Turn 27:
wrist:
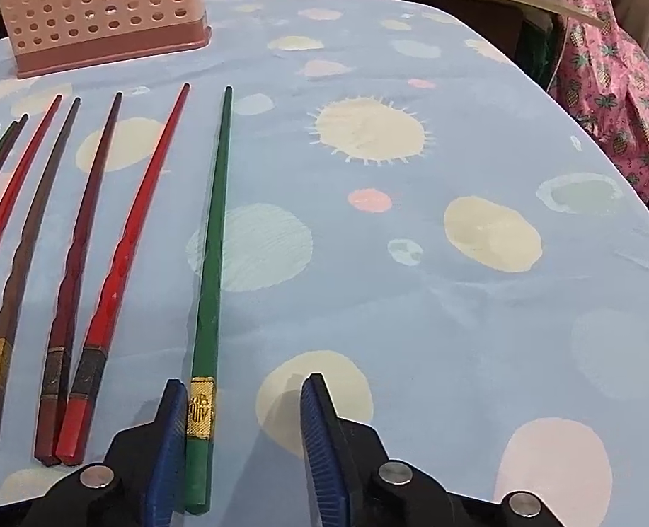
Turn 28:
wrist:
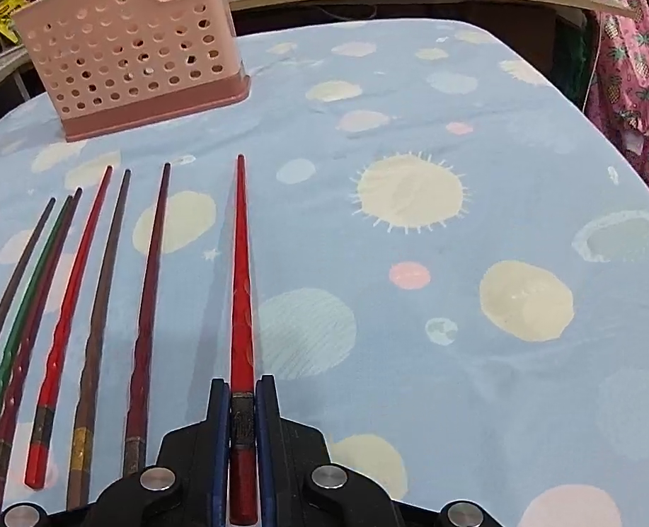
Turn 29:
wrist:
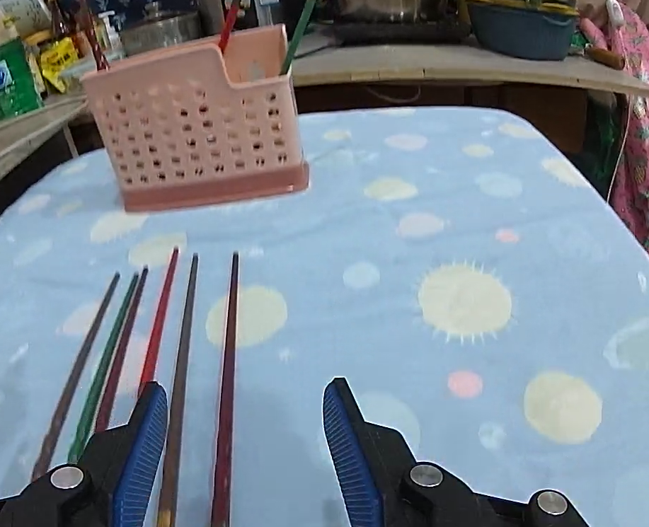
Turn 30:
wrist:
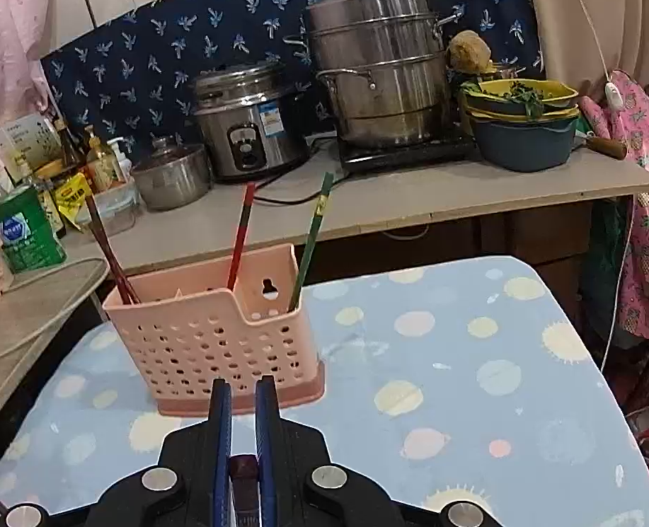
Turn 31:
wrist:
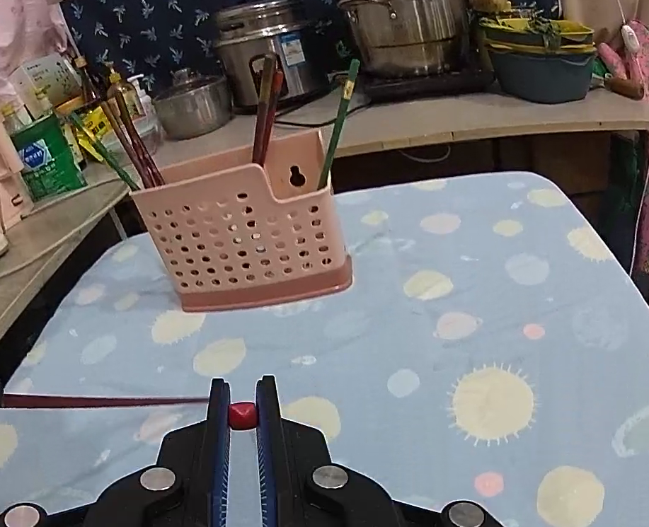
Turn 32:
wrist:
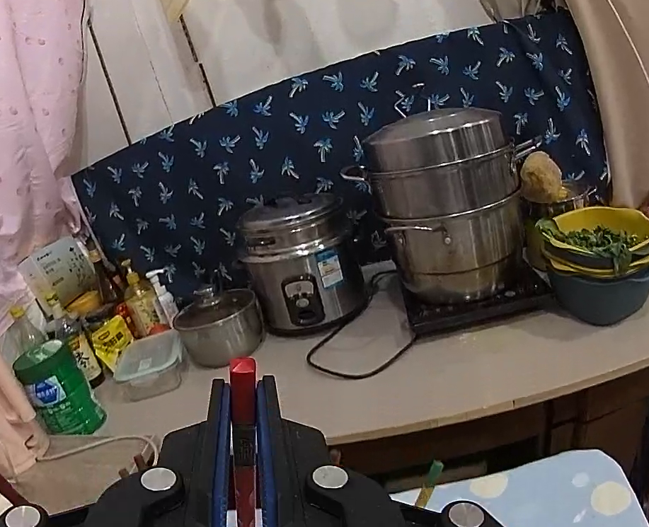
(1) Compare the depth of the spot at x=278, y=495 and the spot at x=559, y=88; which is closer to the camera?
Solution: the spot at x=278, y=495
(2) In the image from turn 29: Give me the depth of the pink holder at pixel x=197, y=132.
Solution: 0.356 meters
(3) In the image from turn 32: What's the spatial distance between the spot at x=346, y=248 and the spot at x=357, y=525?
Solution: 0.843 meters
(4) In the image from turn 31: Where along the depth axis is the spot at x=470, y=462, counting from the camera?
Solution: 0.253 meters
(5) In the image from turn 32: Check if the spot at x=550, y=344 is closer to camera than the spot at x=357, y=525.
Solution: no
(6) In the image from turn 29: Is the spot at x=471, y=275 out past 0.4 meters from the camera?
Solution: no
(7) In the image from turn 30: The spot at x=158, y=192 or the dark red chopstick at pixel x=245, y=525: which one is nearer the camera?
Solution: the dark red chopstick at pixel x=245, y=525
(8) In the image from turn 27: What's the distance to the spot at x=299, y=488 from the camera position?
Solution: 0.108 meters
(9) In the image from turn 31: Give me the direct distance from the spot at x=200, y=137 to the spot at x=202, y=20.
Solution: 0.448 meters
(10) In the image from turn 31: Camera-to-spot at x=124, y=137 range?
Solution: 0.403 meters
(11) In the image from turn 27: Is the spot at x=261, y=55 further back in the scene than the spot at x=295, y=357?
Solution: yes
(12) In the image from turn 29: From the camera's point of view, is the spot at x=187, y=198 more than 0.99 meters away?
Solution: no
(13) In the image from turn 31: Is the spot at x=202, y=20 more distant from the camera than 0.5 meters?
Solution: yes
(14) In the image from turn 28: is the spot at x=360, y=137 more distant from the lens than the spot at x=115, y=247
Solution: yes
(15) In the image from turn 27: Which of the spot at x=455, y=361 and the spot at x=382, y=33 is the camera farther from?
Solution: the spot at x=382, y=33
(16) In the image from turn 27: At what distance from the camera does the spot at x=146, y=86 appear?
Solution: 0.268 meters
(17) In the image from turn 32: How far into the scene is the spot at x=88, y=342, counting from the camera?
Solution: 0.913 meters
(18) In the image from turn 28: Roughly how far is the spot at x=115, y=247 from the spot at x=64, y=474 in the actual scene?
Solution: 0.136 meters
